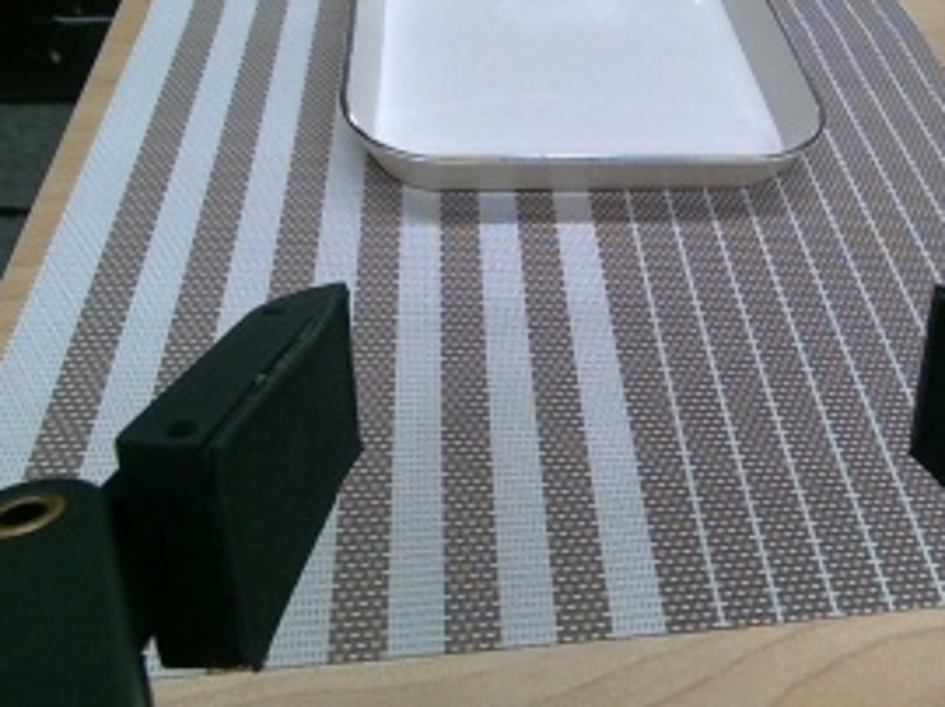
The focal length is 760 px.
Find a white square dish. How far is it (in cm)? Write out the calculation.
Pixel: (572, 64)
Endpoints: (351, 50), (789, 50)
Size in pixels = 789 - 351 = 438 px
True size ≈ 15.0 cm
Distance = focal length × true size / size in pixels = 760 × 15.0 / 438 = 26.0 cm
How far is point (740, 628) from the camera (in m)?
0.158
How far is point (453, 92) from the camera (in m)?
0.258
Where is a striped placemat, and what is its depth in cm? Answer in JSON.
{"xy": [638, 355], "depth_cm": 19.8}
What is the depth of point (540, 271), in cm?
21.3
